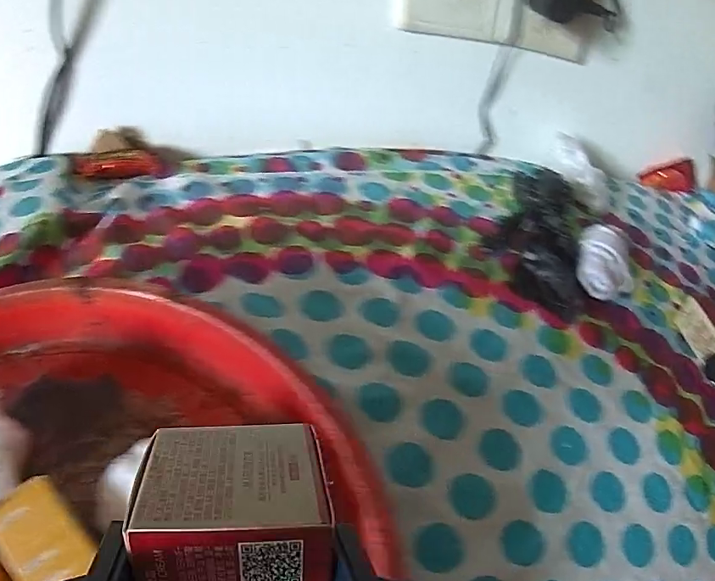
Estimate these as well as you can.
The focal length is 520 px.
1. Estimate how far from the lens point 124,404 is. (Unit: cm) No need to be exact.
24 centimeters.
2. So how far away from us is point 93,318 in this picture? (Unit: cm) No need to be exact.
26 centimeters.
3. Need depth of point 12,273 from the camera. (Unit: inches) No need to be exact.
11 inches.
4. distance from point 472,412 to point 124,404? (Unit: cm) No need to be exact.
18 centimeters.
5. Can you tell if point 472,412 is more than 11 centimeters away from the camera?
Yes.
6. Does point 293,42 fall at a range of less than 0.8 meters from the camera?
Yes.
